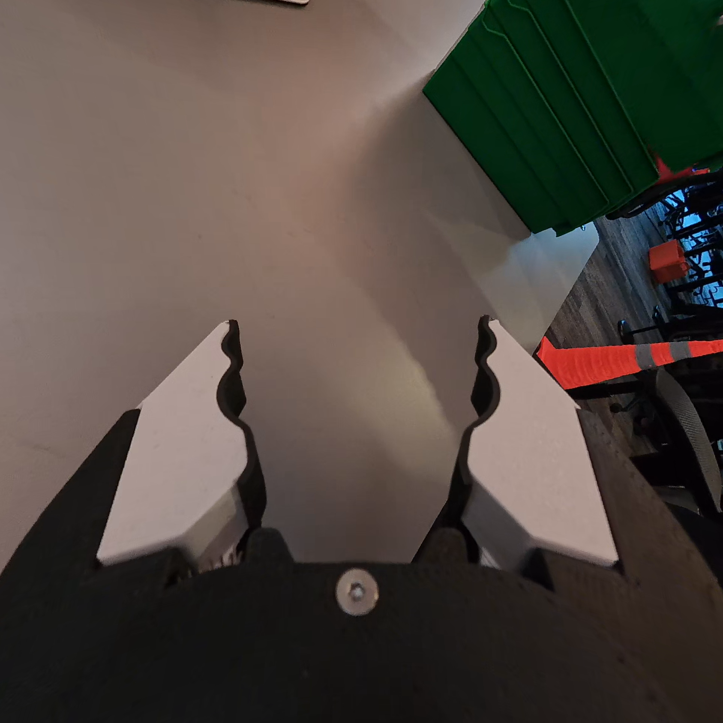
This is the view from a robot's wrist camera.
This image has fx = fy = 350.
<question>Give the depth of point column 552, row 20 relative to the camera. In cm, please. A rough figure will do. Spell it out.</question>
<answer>Thirty-four centimetres.</answer>
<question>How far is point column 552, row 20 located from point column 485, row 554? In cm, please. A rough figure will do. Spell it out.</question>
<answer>Forty-nine centimetres.</answer>
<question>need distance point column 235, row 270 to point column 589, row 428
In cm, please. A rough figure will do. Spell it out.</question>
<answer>Twenty-two centimetres.</answer>
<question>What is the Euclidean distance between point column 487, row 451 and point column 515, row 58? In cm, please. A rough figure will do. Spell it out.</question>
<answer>Forty-eight centimetres.</answer>
